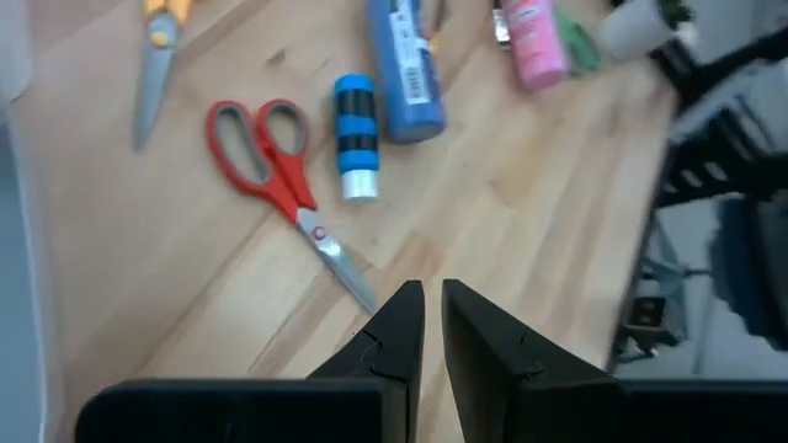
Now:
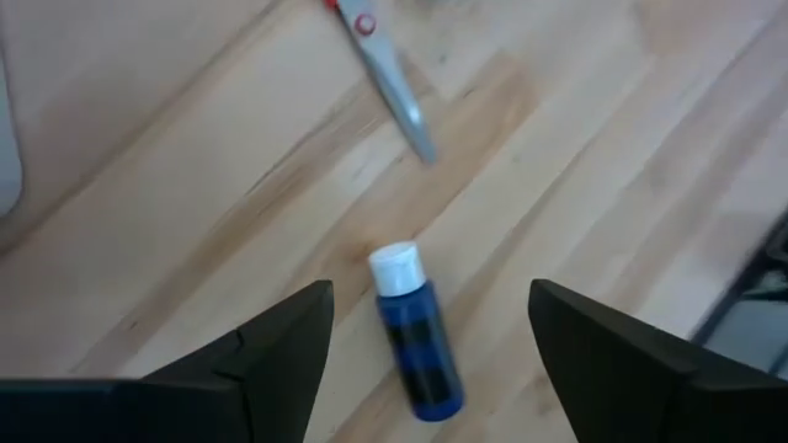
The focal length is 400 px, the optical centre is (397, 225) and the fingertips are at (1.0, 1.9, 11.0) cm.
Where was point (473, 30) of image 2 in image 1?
[391, 220]
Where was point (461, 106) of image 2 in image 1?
[392, 270]
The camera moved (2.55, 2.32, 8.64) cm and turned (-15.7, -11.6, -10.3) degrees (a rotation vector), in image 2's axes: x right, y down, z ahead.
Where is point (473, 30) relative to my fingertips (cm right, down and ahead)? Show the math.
In image 1: (391, 220)
Lens distortion: small
With the camera's turn undone = (391, 220) rotated by (15.7, 11.6, 10.3) degrees = (486, 113)
Disparity in y = 113 − 30 = 83 px
Pixels from centre = 113 − 225 = -112 px
Depth = (focal length × move down − pixels from centre × move ahead) ÷ disparity = (400 × 2.32 − (-112) × 8.64) ÷ 83 = (928 − (-967.68)) ÷ 83 = 1895.68 ÷ 83 = 22.8 cm
Right of the camera = (x − centre x) × depth ÷ focal length = (473 − 397) × 22.8 ÷ 400 = 4.3 cm
Down from the camera = (y − centre y) × depth ÷ focal length = (30 − 225) × 22.8 ÷ 400 = -11.1 cm
From the fingertips = (right, down, depth) − fingertips = (4.3, -11.1, 22.8) − (1.0, 1.9, 11.0) = (3.3, -13.0, 11.8) cm
If I closed now, would that point be between the fingertips? no
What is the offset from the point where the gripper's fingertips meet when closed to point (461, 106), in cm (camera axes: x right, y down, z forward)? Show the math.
In image 1: (392, 270)
Lens distortion: small
With the camera's turn undone = (392, 270) rotated by (15.7, 11.6, 10.3) degrees = (476, 166)
Disparity in y = 166 − 106 = 60 px
Pixels from centre = 166 − 225 = -59 px
Depth = (focal length × move down − pixels from centre × move ahead) ÷ disparity = (400 × 2.32 − (-59) × 8.64) ÷ 60 = (928 − (-509.76)) ÷ 60 = 1437.76 ÷ 60 = 24.0 cm
Right of the camera = (x − centre x) × depth ÷ focal length = (461 − 397) × 24.0 ÷ 400 = 3.8 cm
Down from the camera = (y − centre y) × depth ÷ focal length = (106 − 225) × 24.0 ÷ 400 = -7.1 cm
From the fingertips = (right, down, depth) − fingertips = (3.8, -7.1, 24.0) − (1.0, 1.9, 11.0) = (2.8, -9.0, 13.0) cm
If I closed now, would that point be between the fingertips? no
